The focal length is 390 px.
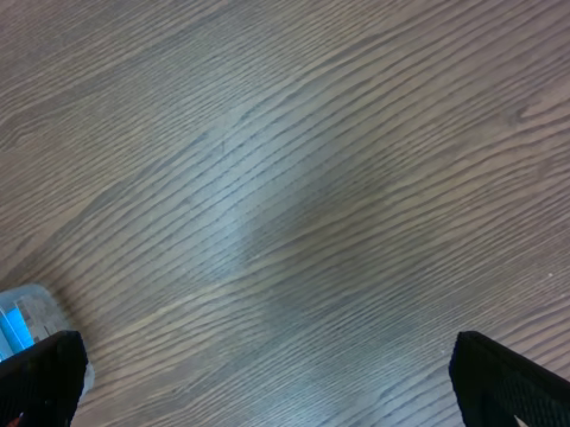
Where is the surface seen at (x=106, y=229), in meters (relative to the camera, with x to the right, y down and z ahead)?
(-0.165, 0.015, 0.346)

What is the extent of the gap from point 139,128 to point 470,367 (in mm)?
325

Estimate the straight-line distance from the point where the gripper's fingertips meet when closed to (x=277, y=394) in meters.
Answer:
0.30

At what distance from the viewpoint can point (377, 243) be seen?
351 mm

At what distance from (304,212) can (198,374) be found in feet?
0.59

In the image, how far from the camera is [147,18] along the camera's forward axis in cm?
33.4

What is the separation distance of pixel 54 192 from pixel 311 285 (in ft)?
0.83

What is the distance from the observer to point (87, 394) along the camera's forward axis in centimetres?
35.7

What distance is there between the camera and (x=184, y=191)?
13.58 inches

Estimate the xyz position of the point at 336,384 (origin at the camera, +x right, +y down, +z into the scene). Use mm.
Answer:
(47, 159, 359)

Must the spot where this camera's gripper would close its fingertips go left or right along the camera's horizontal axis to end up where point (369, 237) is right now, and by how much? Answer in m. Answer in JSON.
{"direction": "right", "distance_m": 0.081}

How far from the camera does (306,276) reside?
35.2cm

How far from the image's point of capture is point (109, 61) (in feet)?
1.10

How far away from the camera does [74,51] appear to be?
33.5 cm

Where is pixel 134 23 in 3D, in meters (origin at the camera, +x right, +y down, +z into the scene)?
(-0.134, -0.170, 0.334)

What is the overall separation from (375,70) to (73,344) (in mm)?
323

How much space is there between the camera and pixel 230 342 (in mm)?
355

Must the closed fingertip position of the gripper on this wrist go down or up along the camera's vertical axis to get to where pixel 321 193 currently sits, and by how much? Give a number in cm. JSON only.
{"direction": "up", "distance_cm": 5.2}

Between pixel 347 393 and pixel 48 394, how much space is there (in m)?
0.33

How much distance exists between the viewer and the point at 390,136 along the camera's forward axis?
0.34 meters

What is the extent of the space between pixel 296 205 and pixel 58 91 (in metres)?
0.24

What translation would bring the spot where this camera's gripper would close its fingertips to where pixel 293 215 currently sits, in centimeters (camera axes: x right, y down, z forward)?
(1.3, -3.3, 25.3)
